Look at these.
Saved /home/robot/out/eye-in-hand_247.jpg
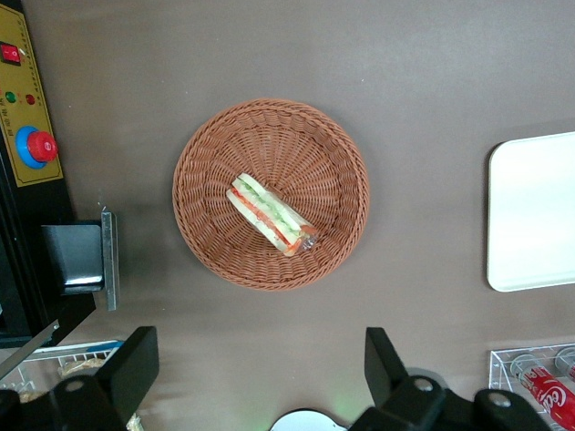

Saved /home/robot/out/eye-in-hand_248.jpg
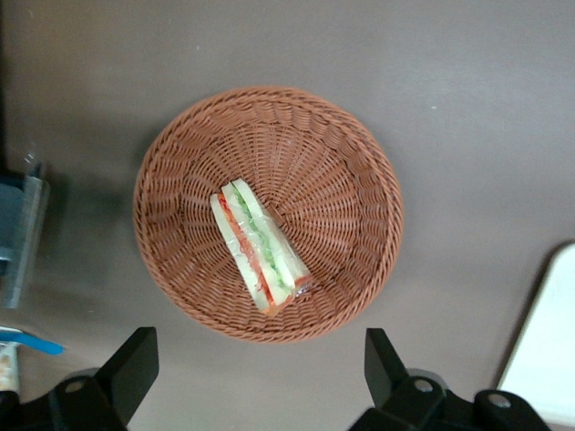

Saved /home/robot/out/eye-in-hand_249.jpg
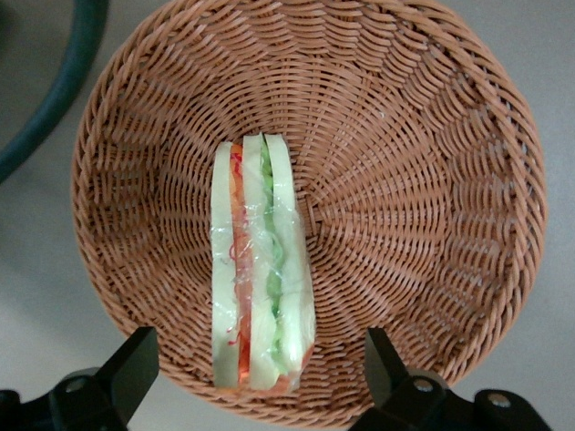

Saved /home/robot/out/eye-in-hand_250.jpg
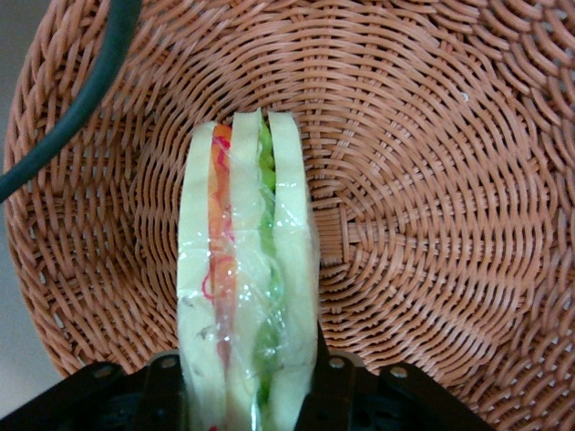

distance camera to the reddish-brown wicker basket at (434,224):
167 millimeters
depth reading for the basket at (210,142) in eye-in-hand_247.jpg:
524 millimeters
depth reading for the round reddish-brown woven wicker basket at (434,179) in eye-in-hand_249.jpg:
234 millimeters
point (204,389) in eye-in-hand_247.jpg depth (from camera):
691 millimeters
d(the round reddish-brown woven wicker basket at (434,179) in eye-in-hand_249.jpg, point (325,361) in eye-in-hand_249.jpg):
158 millimeters
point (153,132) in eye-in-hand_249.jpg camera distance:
250 millimeters
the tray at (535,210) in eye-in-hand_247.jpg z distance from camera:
581 millimeters
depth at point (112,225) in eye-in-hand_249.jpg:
253 millimeters
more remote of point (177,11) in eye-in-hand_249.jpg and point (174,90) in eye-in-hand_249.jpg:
point (174,90) in eye-in-hand_249.jpg
